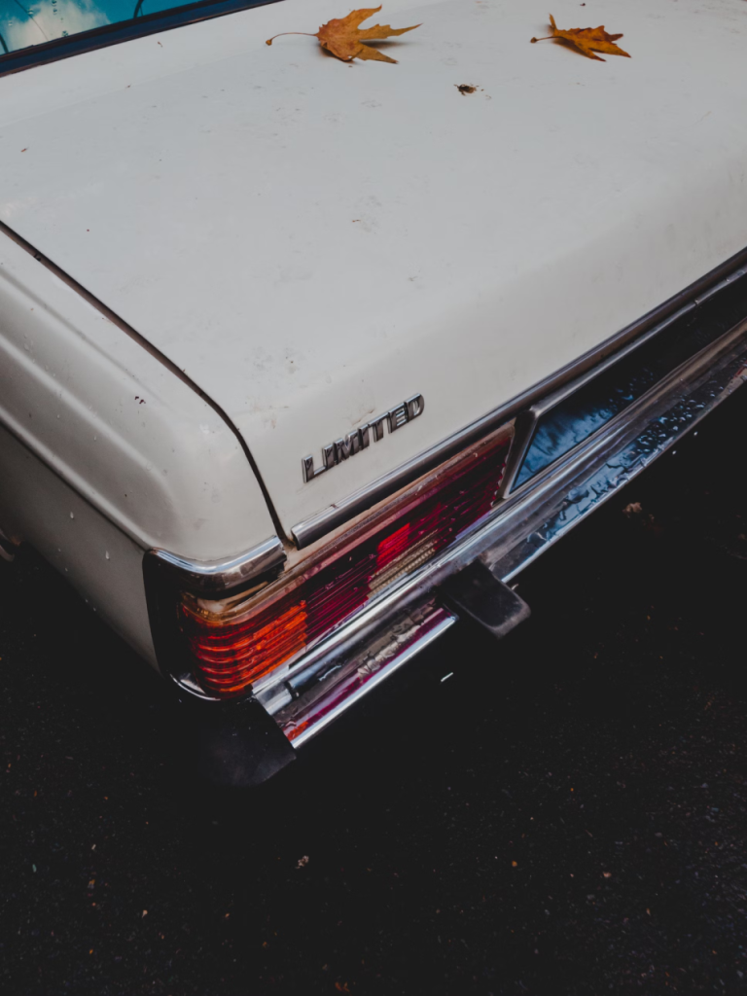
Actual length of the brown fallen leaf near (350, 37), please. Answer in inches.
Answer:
8 inches
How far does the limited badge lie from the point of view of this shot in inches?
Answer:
33 inches
